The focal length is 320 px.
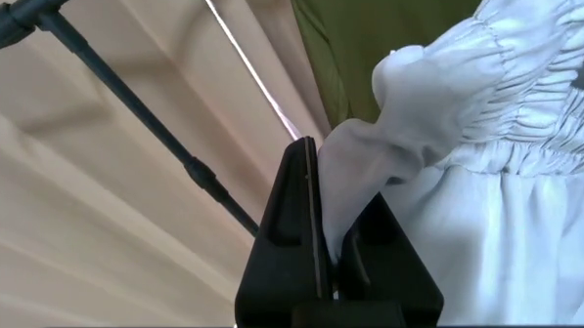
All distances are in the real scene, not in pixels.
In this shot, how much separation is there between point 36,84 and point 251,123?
0.414 metres

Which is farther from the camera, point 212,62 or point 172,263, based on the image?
point 172,263

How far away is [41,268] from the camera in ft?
2.687

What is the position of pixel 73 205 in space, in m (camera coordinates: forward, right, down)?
(0.743, -0.515, 0.098)

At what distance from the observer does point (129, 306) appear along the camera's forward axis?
997 mm

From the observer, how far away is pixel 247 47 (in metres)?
0.626

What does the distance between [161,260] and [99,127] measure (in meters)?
0.450

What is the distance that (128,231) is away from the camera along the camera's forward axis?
2.743ft

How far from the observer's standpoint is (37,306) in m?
0.885

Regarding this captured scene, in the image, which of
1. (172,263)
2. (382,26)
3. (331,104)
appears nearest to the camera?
(382,26)

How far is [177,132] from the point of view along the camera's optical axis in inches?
27.76

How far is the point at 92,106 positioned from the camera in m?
0.631

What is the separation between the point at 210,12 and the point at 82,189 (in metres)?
0.499

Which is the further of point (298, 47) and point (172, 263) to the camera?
point (172, 263)

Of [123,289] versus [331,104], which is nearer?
[331,104]

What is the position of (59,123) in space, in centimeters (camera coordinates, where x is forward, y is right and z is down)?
(63.0, -46.6, -8.1)

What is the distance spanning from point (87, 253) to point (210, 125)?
494 mm

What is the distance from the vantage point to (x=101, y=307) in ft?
3.165

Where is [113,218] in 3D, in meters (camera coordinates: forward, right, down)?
(0.797, -0.450, 0.137)

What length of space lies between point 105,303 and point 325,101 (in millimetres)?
891

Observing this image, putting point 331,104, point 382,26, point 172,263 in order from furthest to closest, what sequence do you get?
point 172,263 > point 331,104 > point 382,26

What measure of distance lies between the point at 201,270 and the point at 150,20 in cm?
73.6

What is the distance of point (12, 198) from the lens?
0.687 meters
